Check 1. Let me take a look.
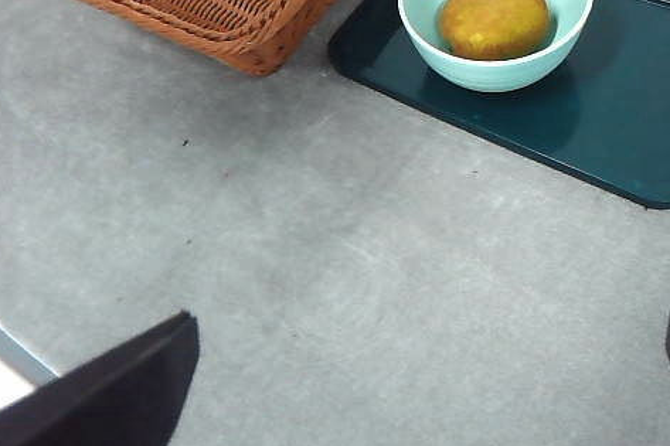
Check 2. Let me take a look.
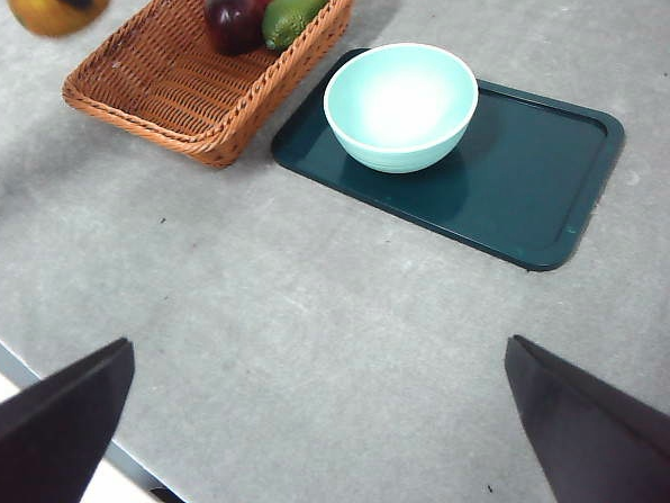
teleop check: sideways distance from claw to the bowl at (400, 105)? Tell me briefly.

0.072 m right, approximately.

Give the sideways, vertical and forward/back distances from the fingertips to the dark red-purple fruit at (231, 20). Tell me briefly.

Head 0.084 m left, 0.084 m up and 0.427 m forward.

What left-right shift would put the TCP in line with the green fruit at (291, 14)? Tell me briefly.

Something like 0.026 m left.

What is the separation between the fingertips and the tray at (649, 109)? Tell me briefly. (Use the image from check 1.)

About 0.319 m from the tray at (649, 109).

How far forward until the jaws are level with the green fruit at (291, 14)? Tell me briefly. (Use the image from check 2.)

Close to 0.421 m.

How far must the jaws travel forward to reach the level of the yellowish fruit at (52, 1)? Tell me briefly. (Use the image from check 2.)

Roughly 0.231 m.

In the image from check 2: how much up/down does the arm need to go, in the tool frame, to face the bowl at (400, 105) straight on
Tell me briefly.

0.014 m up relative to the gripper axis.

